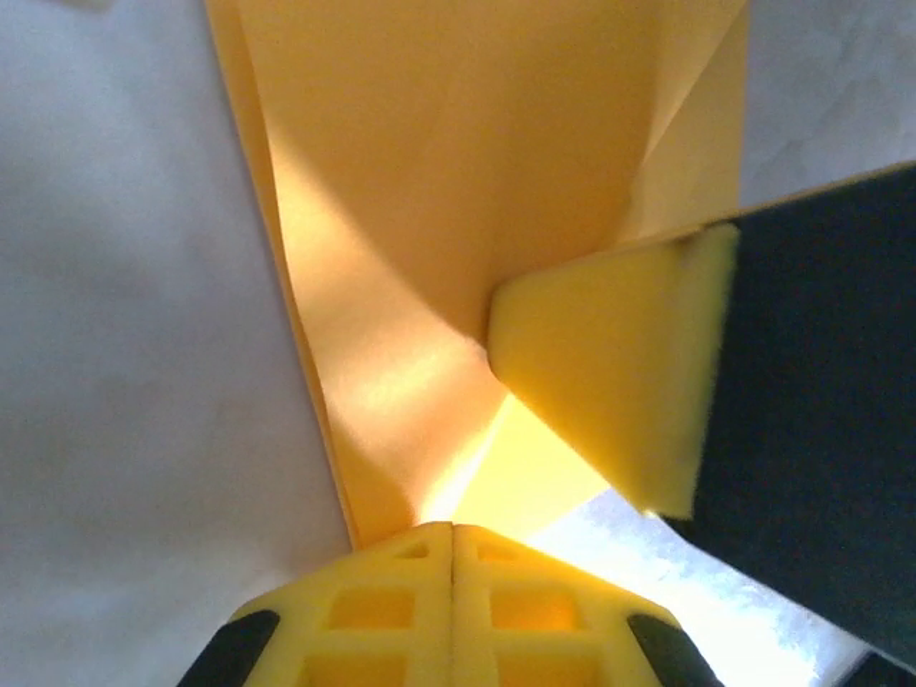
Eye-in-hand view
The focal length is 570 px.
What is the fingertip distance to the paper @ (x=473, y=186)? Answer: 6 cm.
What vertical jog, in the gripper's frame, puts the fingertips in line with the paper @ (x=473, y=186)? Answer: Up 6 cm.
